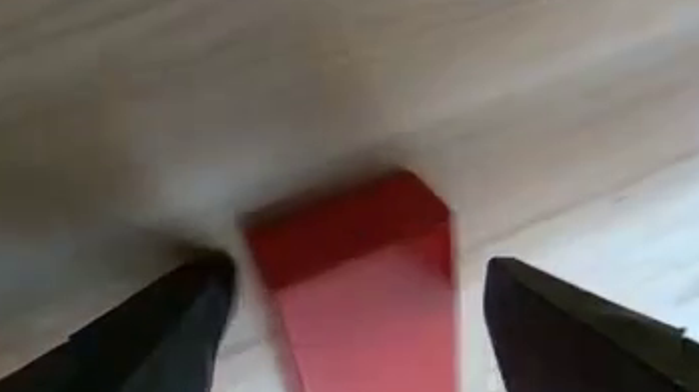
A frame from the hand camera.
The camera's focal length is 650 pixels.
Input: Point (133, 331) vs point (687, 3): is the first one nearer the camera?
Output: yes
Input: Can you tell how far the single red block seen at (361, 321) is from the camera?
Output: around 10.8 centimetres
Input: From this vantage point, how far off is point (419, 169)?
Output: around 11.6 centimetres
Input: So how far away from us is point (363, 39) in this picture?
Output: around 9.6 centimetres
Input: What's the spatial distance between the single red block seen at (361, 321) and point (129, 75)?
Output: around 5.4 centimetres
Input: How far would I have to move to get from point (419, 169) to point (415, 323) in a straight line?
Output: around 2.7 centimetres
Input: From point (133, 331), how far is point (363, 39)?
Output: around 5.2 centimetres
